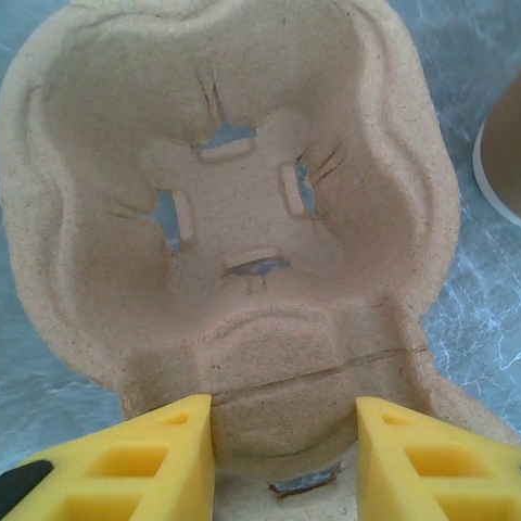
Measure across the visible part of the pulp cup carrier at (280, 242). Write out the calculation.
Actual size: about 10.1 cm
Endpoints: (25, 308), (458, 197)
Size in the image = sqrt((458 - 25)^2 + (308 - 197)^2) = 447 px
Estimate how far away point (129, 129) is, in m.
0.128
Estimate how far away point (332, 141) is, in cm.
11.8
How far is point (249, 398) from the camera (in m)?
0.091
